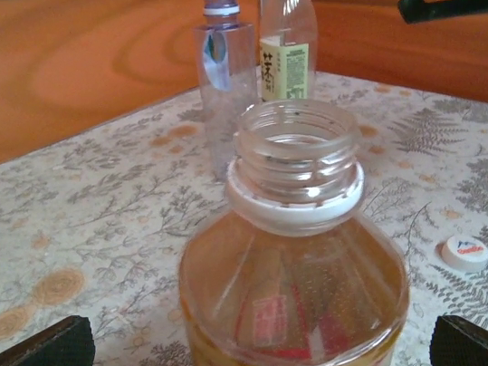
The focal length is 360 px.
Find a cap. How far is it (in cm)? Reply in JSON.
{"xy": [464, 253], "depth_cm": 27.6}
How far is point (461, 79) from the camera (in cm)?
59.0
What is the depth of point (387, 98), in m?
0.580
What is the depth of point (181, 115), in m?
0.555
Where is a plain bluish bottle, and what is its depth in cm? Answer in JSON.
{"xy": [224, 41], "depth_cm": 30.5}
